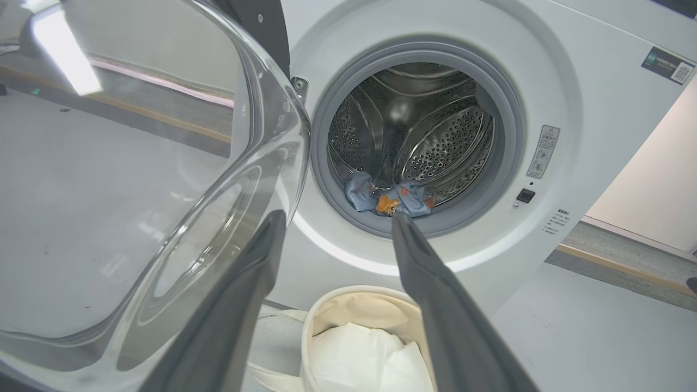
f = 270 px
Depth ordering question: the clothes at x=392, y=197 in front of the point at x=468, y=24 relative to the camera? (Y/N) N
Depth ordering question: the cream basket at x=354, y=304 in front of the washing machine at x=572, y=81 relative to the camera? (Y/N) N
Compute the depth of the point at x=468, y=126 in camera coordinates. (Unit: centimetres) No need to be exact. 72 cm
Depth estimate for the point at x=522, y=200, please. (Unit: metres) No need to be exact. 0.43 m
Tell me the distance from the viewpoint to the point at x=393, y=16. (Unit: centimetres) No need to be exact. 34 cm
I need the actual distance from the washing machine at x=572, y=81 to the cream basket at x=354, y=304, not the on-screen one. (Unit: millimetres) 493 mm
